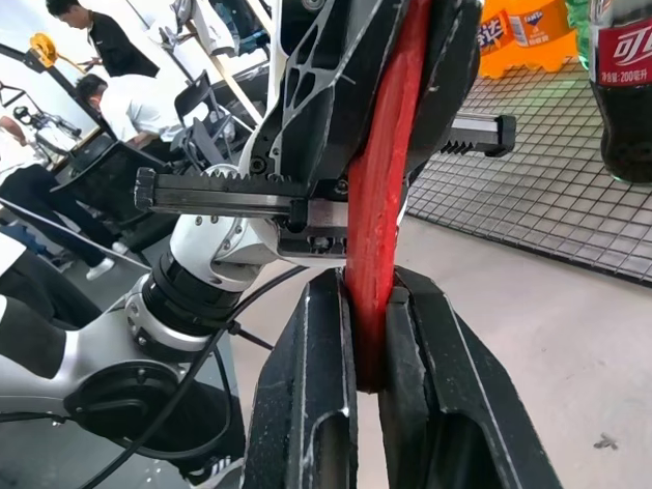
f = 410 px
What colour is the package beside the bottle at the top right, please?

Orange

Say the depth of point x=360, y=274. Roughly is fine.

Roughly 7 cm.

40 cm: is point x=632, y=161 farther than that from the camera? Answer yes or no.

No.

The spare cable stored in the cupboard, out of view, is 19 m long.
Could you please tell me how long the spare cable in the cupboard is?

19 m

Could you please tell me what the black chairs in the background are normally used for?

Sitting on

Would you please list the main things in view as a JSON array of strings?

["robot arm", "black gripper fingers", "long red object", "bottle of dark liquid", "orange package", "wire mesh", "black cables", "chairs", "people"]

